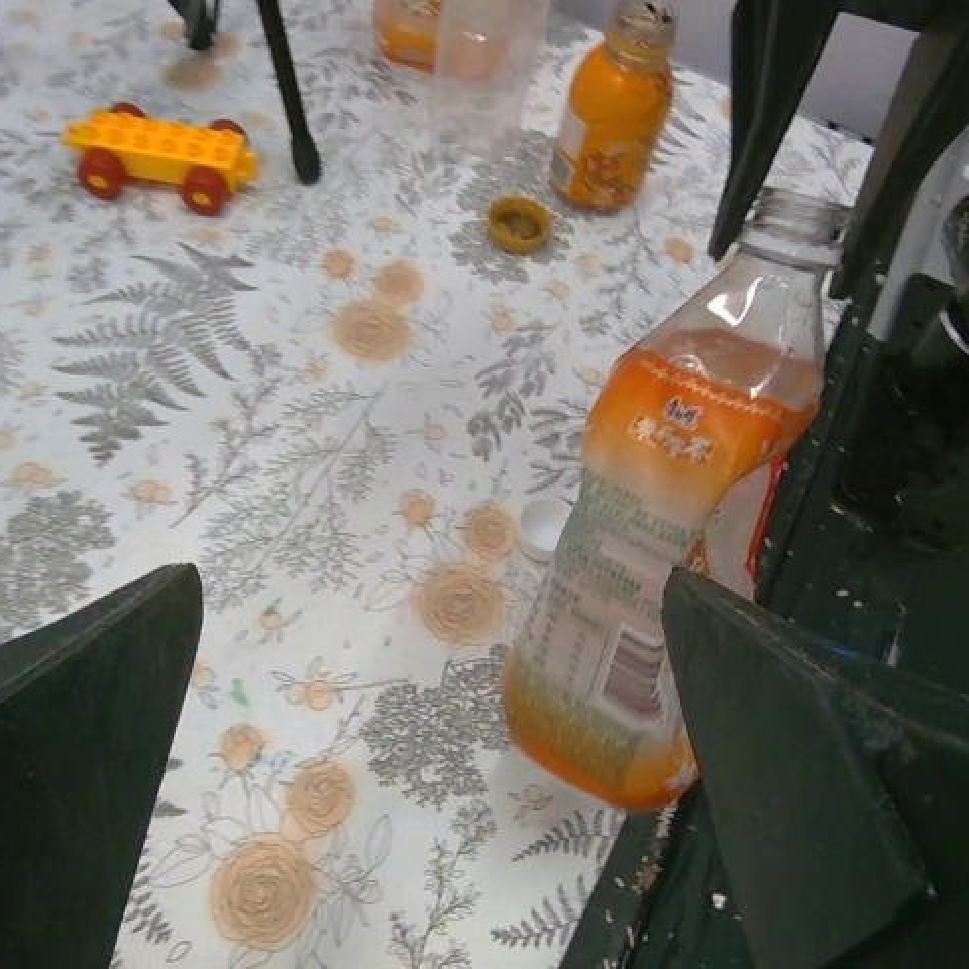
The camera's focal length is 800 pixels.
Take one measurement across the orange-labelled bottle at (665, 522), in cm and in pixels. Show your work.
Actual size: about 18.4 cm
Edge pixels: (579, 785), (774, 191)
Size in the image = sqrt((774 - 579)^2 + (785 - 191)^2) = 625 px
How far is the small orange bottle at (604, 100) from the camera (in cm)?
48.0
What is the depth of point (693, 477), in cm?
20.3
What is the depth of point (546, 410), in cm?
43.9
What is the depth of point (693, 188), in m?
0.547
